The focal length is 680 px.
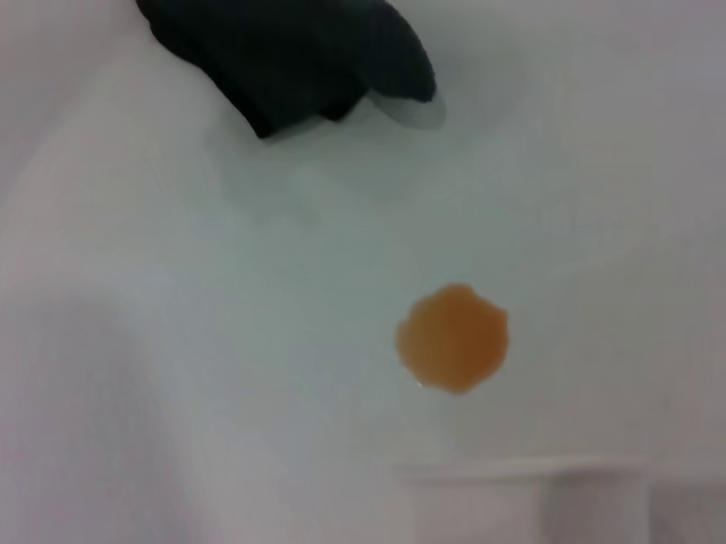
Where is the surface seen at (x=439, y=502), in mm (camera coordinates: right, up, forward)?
(23, -75, 229)

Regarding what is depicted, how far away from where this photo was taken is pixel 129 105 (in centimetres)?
28.7

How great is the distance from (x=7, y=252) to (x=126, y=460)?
95 millimetres

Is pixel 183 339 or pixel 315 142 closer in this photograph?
pixel 183 339

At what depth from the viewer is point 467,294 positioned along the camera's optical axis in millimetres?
255

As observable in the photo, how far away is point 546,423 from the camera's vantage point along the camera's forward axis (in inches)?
9.37

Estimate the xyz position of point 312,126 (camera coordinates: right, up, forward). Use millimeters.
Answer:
(-24, 61, 282)

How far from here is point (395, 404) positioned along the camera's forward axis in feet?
0.789

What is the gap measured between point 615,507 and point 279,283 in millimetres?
139

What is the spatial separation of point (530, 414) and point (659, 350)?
0.173 ft

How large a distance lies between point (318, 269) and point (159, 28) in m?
0.128

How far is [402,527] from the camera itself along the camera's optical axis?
8.89 inches

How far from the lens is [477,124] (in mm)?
283

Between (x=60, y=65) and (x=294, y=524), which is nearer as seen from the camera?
(x=294, y=524)

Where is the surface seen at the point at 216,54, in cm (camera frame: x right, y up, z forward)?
(-6.3, 9.0, 28.2)

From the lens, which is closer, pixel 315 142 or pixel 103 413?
pixel 103 413

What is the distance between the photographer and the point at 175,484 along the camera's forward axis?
0.232 m

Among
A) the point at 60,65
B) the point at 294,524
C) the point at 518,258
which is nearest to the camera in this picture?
the point at 294,524

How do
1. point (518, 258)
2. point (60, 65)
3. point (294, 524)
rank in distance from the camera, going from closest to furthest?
point (294, 524) < point (518, 258) < point (60, 65)

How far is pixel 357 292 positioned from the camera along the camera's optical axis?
0.839 ft

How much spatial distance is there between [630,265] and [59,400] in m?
0.212

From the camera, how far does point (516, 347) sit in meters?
0.248

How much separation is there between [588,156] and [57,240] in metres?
0.210
